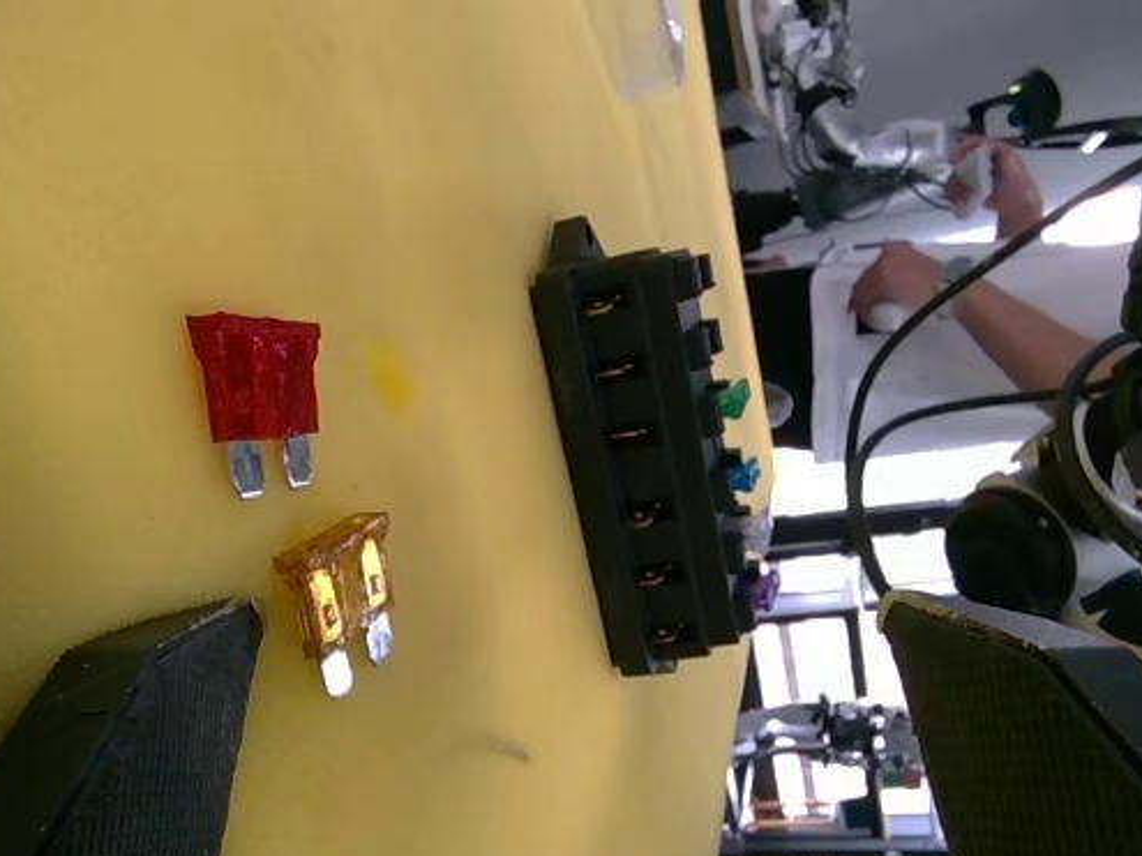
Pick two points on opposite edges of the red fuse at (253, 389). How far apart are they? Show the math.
True size ≈ 2.0 cm
Edges: (253, 317), (253, 497)
Size in the image = 497 − 317 = 180 px
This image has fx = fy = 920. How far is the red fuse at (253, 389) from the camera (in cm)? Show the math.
Distance = focal length × true size ÷ size in the image = 920 × 2.0 ÷ 180 = 10.2 cm
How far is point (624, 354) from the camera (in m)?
0.200
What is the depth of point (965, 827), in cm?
8.2
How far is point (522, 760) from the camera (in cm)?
16.2
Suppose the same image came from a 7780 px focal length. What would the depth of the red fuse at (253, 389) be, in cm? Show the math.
Distance = focal length × true size ÷ size in the image = 7780 × 2.0 ÷ 180 = 86.4 cm
